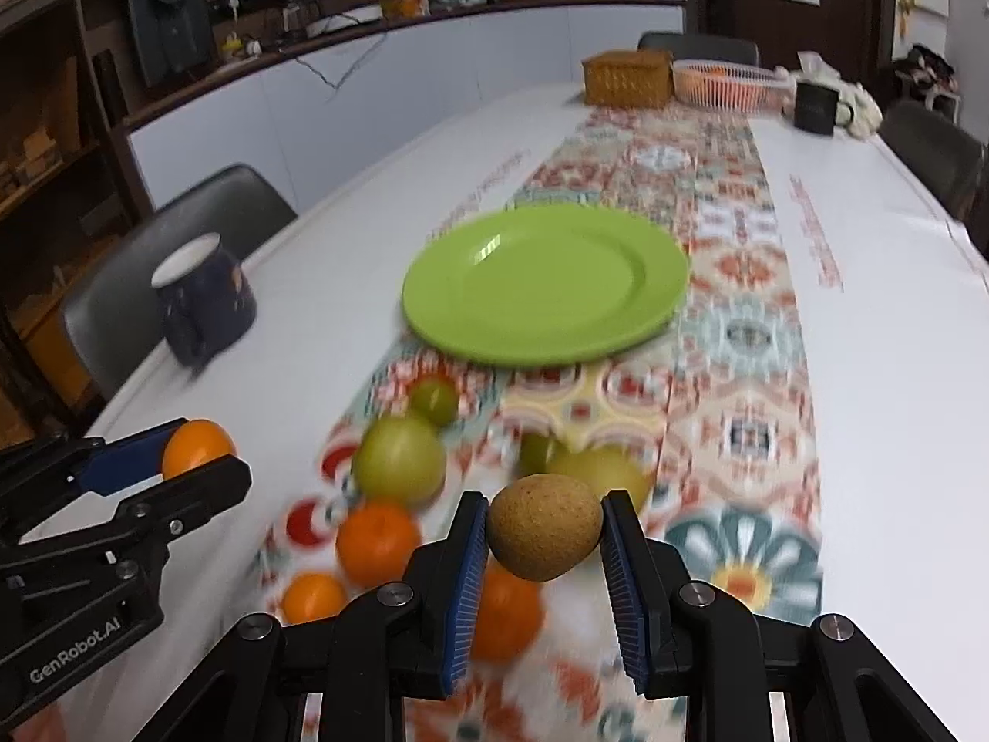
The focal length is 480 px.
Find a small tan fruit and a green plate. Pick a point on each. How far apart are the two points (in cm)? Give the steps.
Small tan fruit: at (543, 522), depth ≈ 10.5 cm
Green plate: at (547, 282), depth ≈ 36.5 cm
Gap across the image ≈ 10.6 cm
Depth gap = 36.5 - 10.5 = 26.0 cm
Distance = √(gap across the image² + depth gap²) = √(10.6² + 26.0²) = 28.1 cm
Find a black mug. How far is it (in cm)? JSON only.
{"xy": [200, 286], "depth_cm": 31.3}
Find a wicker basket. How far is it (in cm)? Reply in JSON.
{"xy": [616, 77], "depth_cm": 76.0}
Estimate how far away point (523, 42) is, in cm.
162.6
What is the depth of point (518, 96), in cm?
94.9
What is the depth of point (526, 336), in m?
0.311
